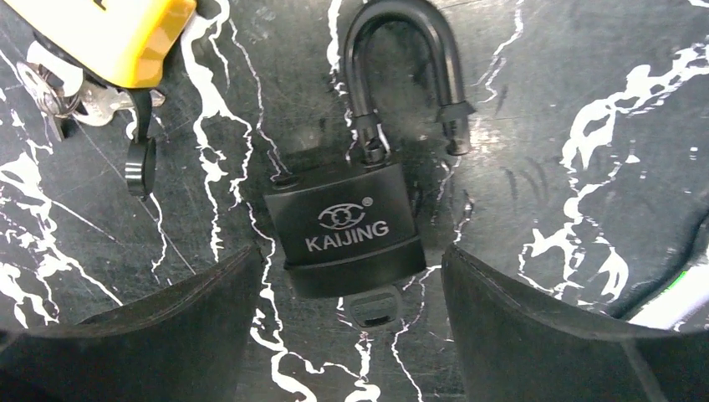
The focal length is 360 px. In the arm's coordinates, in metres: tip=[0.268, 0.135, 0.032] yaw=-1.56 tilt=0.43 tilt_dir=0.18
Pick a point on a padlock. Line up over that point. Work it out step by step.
Padlock: pixel (338, 204)
Going straight down, the gripper lands at: (336, 247)
Gap right in the picture ≈ 0.002 m
Gap up in the picture ≈ 0.023 m
Picture right, in the arm's axes = (cos(yaw), sin(yaw)) = (cos(-1.56), sin(-1.56)) = (0.011, -1.000)
Picture up, in the arm's axes = (-sin(yaw), cos(yaw)) = (1.000, 0.011)
Move = gap right * picture right + gap up * picture up = 0.002 * (0.011, -1.000) + 0.023 * (1.000, 0.011) = (0.023, -0.002) m
New position = tip + move = (0.268, 0.135) + (0.023, -0.002) = (0.291, 0.133) m
Length of the move = sqrt(0.023^2 + (-0.002)^2) = 0.023 m
Lined up to begin with (within 0.02 m)? 0.023 >= 0.02, so no
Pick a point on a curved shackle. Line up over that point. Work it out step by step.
Curved shackle: pixel (434, 27)
Going straight down, the gripper lands at: (336, 247)
Gap right in the picture ≈ 0.032 m
Gap up in the picture ≈ 0.082 m
Picture right, in the arm's axes = (cos(yaw), sin(yaw)) = (cos(-1.56), sin(-1.56)) = (0.011, -1.000)
Picture up, in the arm's axes = (-sin(yaw), cos(yaw)) = (1.000, 0.011)
Move = gap right * picture right + gap up * picture up = 0.032 * (0.011, -1.000) + 0.082 * (1.000, 0.011) = (0.082, -0.031) m
New position = tip + move = (0.268, 0.135) + (0.082, -0.031) = (0.350, 0.104) m
Length of the move = sqrt(0.082^2 + (-0.031)^2) = 0.088 m
Lined up to begin with (within 0.02 m)? 0.088 >= 0.02, so no
